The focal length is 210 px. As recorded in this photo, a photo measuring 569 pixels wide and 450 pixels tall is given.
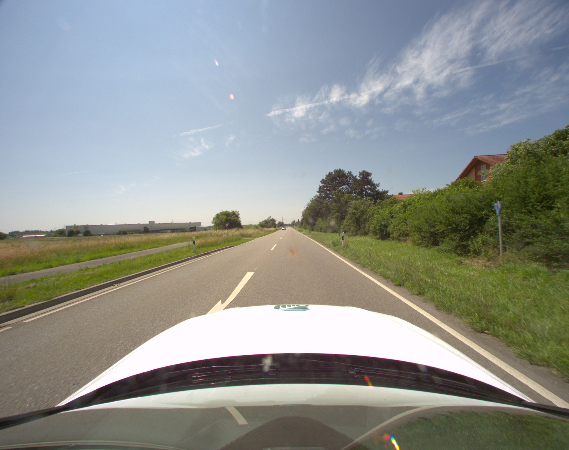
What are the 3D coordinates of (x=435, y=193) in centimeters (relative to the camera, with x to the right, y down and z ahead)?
(1132, -233, 1642)

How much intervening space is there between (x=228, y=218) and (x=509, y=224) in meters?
46.1

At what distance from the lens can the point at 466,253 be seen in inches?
345

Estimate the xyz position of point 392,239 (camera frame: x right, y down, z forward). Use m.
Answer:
(8.41, 1.25, 17.26)

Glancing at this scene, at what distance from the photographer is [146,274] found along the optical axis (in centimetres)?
795

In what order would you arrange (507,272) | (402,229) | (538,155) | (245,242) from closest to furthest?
(507,272) < (538,155) < (402,229) < (245,242)

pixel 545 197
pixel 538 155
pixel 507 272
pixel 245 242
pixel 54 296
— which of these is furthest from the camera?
pixel 245 242

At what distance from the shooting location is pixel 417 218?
11862 mm

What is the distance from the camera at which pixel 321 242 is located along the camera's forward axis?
60.0ft

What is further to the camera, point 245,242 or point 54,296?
point 245,242

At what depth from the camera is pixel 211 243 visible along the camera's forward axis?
18.6 m

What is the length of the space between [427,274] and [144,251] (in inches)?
776

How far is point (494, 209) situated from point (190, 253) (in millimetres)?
14574

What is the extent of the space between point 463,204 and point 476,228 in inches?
42.6

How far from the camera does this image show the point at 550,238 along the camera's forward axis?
586 cm

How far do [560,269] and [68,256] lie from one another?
71.5 feet

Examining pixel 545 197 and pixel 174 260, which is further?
pixel 174 260

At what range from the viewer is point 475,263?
7.71 m

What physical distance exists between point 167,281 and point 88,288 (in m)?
1.84

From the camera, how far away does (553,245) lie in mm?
5420

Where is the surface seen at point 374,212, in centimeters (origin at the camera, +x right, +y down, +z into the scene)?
(811, -102, 2000)

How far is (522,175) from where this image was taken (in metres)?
7.59
